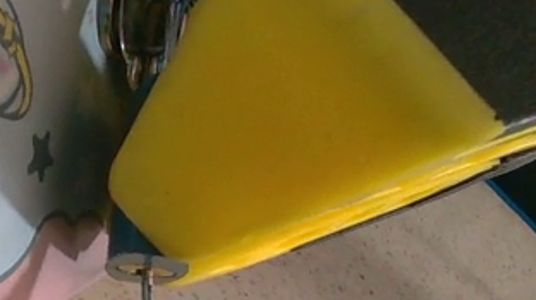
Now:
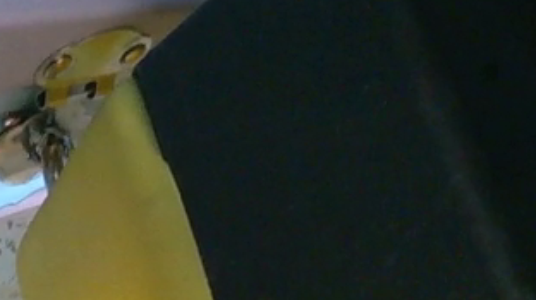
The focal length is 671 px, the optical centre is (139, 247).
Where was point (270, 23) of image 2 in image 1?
moved
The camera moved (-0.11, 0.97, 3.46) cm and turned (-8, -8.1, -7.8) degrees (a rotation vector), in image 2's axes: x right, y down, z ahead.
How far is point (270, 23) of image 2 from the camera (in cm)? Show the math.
In image 1: it moved, so can't triangulate
Depth ≈ 7.7 cm
